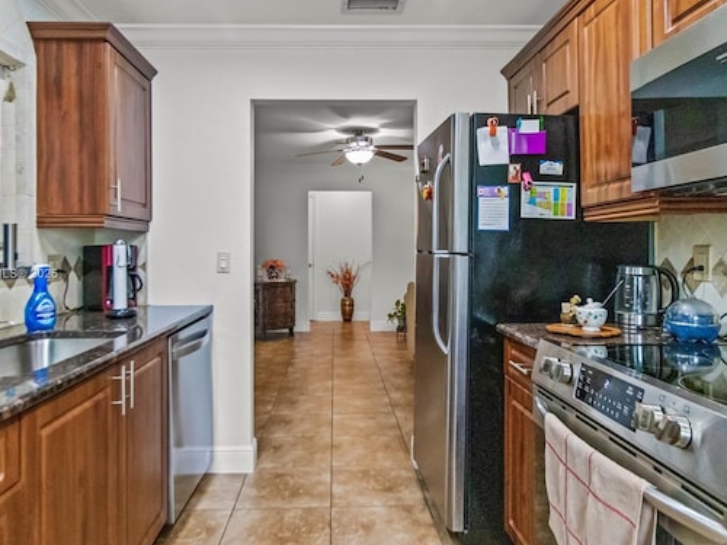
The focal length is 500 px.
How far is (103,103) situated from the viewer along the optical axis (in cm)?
218

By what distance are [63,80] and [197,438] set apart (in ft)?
5.82

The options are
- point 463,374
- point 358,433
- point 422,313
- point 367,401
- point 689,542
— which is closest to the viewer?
point 689,542

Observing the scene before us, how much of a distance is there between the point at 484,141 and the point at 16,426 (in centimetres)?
179

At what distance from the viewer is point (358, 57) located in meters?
2.84

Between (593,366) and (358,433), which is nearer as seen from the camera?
(593,366)

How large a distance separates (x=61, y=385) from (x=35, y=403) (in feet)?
0.32

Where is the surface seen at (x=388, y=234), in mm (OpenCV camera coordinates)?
(386, -587, 7874)

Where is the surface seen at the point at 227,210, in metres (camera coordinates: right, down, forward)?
(-0.77, -0.35, 2.80)

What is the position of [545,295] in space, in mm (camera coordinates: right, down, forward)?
(745, 96, 2107)

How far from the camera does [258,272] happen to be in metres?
7.31

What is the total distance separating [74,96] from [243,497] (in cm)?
205

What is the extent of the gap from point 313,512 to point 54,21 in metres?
2.65

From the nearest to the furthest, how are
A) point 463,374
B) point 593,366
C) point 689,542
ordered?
1. point 689,542
2. point 593,366
3. point 463,374

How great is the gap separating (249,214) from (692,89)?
2094mm

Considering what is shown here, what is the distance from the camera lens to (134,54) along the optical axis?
244cm

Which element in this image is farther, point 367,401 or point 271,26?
point 367,401

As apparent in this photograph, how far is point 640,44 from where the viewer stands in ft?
5.54

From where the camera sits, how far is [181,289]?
2.79 meters

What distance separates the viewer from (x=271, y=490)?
2555 millimetres

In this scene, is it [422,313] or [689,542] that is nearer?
[689,542]

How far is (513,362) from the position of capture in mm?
1936

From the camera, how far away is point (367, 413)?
378cm
